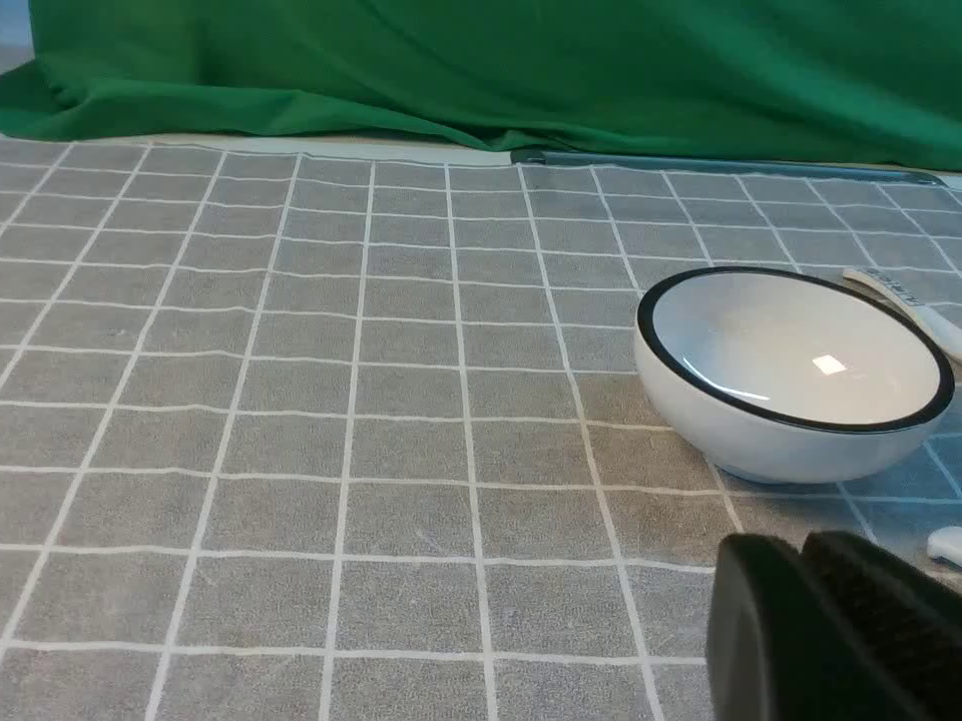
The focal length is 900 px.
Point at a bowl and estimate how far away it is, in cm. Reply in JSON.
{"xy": [799, 382], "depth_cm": 37.5}
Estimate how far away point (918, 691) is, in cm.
8.6
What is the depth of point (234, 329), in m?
0.423
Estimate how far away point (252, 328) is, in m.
0.424
